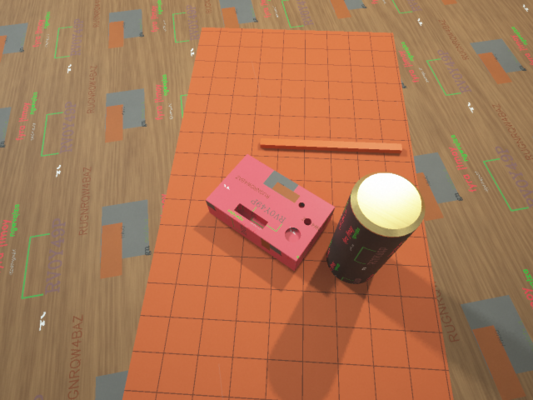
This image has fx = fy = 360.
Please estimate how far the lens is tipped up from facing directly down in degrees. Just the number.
28
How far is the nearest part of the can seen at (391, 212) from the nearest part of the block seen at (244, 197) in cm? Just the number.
1.5
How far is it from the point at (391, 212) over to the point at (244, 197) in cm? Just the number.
16.6
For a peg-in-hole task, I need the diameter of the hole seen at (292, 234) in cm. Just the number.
1.6
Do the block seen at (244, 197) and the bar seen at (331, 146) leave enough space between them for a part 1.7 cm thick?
yes
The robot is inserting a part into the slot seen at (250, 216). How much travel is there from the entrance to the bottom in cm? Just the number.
1.3
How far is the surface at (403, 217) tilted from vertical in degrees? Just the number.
90
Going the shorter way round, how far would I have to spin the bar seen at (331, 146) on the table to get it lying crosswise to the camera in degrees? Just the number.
3
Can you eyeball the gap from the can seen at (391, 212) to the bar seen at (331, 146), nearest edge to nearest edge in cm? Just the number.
11.2
